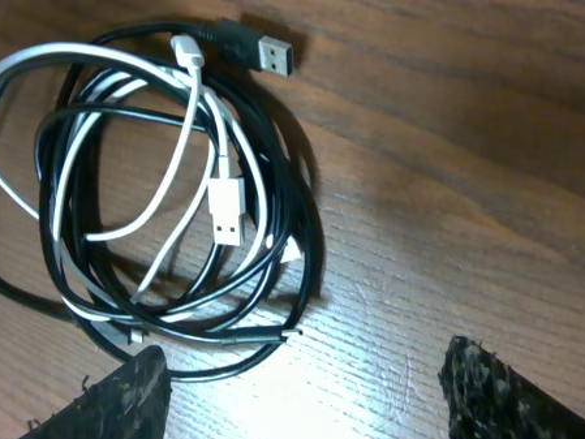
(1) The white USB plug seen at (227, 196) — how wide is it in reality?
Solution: 1.3 centimeters.
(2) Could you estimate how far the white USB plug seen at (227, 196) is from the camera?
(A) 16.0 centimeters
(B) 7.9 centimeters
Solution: A
